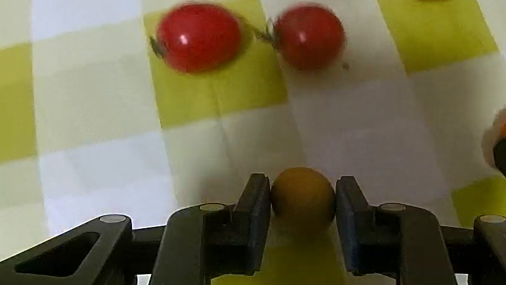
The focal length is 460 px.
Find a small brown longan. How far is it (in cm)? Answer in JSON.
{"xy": [303, 199], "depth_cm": 14.2}
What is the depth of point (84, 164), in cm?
17.0
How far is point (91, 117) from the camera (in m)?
0.178
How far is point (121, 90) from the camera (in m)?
0.185
